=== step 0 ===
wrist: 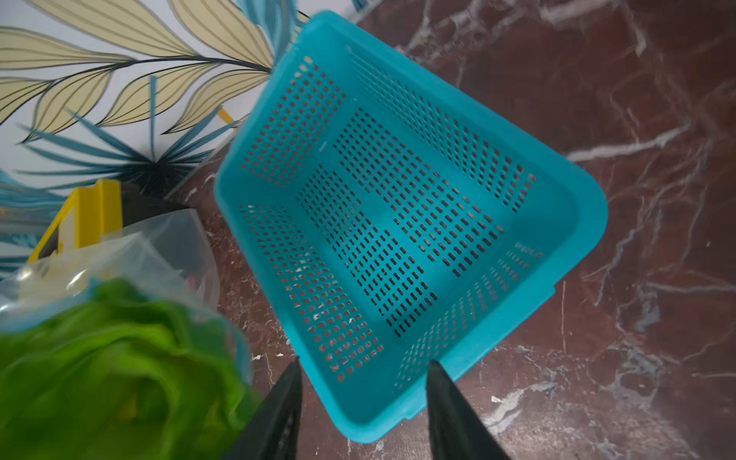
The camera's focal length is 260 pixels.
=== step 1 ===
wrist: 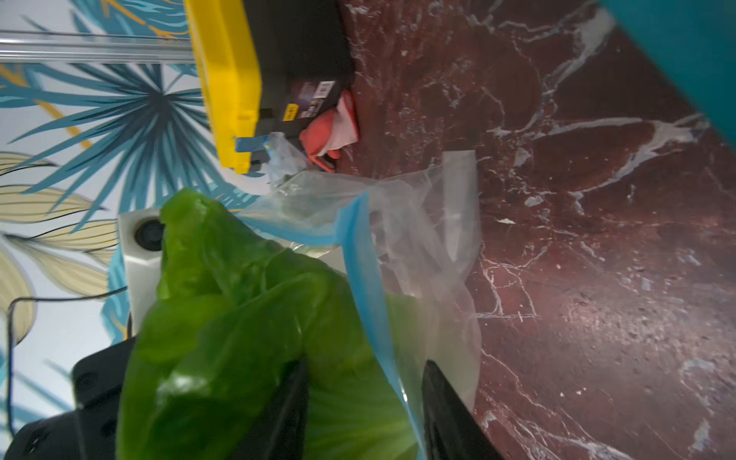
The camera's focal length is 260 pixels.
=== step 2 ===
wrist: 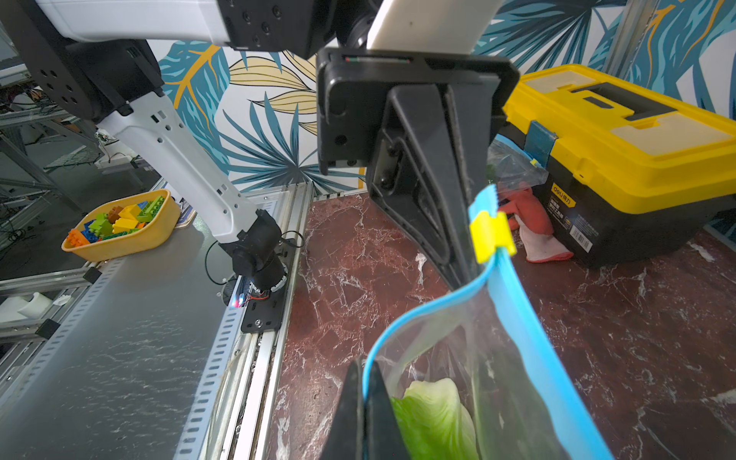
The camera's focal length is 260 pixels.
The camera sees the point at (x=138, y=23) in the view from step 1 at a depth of 49.5 cm.
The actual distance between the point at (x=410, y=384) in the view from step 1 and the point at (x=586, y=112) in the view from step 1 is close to 17.8 cm.
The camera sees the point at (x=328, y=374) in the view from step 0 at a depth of 24.7 cm.
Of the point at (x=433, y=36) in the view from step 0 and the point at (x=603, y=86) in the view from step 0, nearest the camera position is the point at (x=603, y=86) in the view from step 0.
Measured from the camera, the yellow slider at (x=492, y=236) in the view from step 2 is 8.1 cm away.
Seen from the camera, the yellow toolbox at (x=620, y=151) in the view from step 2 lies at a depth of 32.2 cm.
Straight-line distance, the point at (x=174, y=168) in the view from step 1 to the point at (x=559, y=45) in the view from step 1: 67.5 cm.
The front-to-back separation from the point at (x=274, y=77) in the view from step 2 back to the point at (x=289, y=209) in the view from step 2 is 10.6 cm.
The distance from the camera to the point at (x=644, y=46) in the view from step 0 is 23.6 cm.
